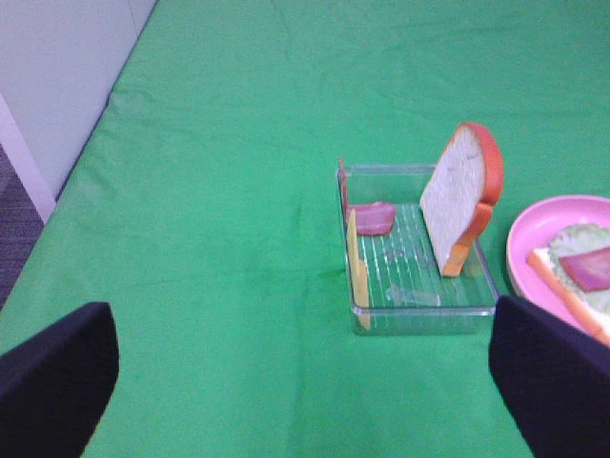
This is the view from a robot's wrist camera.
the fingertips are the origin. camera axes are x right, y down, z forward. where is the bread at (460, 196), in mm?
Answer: 154, -43, 339
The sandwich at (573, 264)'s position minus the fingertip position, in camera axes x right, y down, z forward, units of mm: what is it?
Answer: 267, 24, 348
